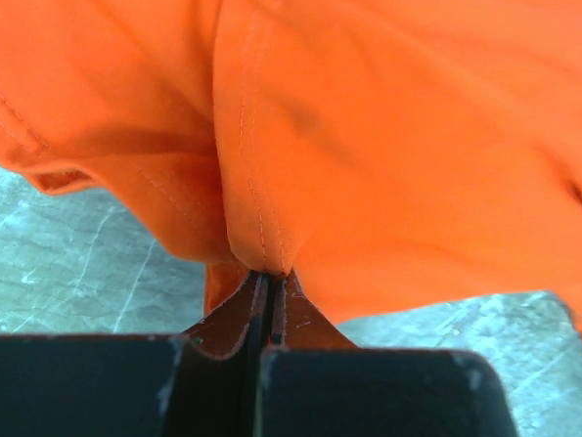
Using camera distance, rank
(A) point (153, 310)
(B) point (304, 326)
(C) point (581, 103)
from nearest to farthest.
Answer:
(B) point (304, 326) < (A) point (153, 310) < (C) point (581, 103)

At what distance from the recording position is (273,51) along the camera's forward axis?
152 mm

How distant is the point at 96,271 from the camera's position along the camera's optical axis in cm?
16.7

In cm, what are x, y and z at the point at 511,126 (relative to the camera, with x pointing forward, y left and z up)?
(20.0, -11.6, 4.8)

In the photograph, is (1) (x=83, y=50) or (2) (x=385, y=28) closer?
(1) (x=83, y=50)

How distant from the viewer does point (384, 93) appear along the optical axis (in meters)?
0.174

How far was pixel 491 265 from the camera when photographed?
240 mm

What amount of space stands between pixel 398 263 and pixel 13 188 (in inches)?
7.25

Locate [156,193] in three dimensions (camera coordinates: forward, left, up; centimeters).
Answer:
(14.7, 5.1, 1.0)

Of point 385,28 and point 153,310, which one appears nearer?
point 385,28

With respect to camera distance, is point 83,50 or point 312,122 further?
point 312,122

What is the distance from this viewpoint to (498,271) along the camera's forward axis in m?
0.245

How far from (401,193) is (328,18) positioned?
92mm

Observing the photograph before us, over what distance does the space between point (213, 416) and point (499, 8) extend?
19.8 centimetres

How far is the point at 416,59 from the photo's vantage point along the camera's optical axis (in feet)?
0.554

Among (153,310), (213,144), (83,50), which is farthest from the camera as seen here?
(153,310)

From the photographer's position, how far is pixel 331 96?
0.166 m

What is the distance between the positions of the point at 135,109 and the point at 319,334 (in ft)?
0.366

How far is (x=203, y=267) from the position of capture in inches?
7.30

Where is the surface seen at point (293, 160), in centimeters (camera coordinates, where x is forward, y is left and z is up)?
(17.4, -0.1, 2.6)

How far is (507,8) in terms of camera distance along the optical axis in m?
0.171

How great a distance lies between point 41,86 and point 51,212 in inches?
1.91

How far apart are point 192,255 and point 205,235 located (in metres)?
0.010
